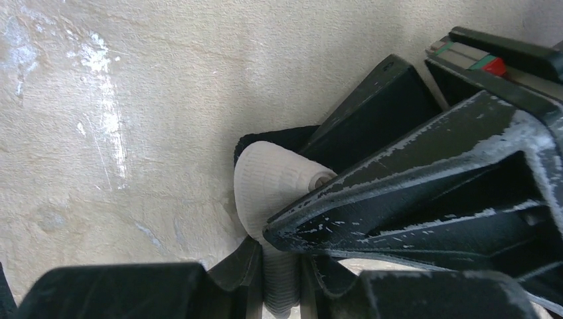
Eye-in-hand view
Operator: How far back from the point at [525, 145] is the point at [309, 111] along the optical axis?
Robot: approx. 7.6 centimetres
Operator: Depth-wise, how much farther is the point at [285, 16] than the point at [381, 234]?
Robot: approx. 2.6 centimetres
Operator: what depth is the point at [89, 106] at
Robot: approx. 11.5 centimetres
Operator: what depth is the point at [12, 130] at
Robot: approx. 11.1 centimetres
